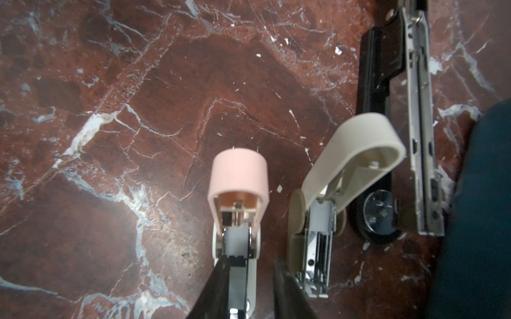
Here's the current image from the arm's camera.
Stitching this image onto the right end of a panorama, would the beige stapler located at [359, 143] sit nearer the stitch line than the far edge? No
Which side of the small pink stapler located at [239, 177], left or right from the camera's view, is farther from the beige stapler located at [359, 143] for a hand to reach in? Left
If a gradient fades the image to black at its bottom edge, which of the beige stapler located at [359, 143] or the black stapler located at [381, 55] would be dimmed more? The beige stapler
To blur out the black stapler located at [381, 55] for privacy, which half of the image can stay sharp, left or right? Left
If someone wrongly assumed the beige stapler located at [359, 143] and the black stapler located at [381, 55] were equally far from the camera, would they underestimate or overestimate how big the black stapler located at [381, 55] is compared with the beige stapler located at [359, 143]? Underestimate
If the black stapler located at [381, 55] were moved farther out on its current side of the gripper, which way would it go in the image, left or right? Right
